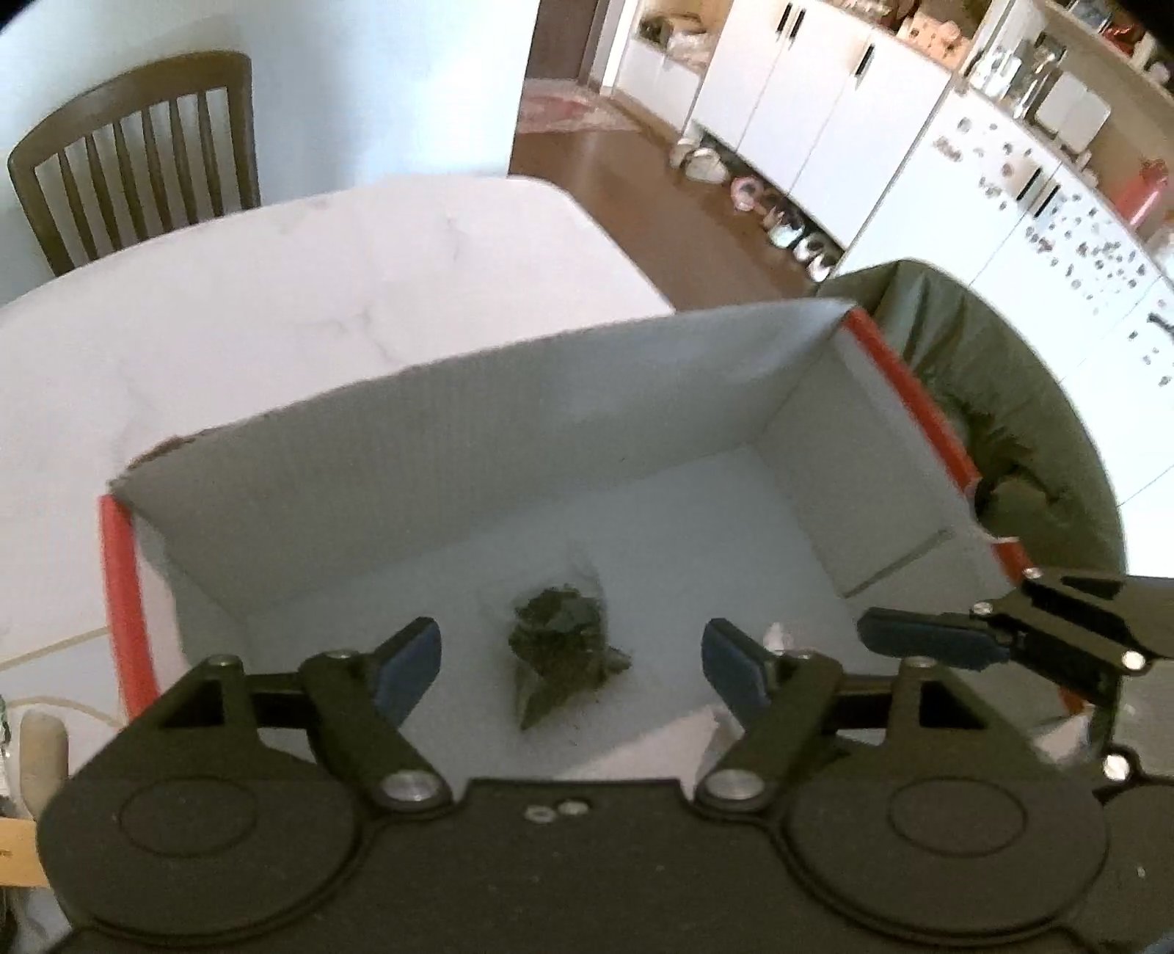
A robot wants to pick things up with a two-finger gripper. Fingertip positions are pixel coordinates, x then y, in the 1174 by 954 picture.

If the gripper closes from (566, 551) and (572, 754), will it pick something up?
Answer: No

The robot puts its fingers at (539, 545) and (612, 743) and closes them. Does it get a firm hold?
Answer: No

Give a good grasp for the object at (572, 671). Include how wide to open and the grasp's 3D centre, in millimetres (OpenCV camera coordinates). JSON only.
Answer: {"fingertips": [[488, 680], [627, 622]], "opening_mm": 62, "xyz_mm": [-7, 60, 213]}

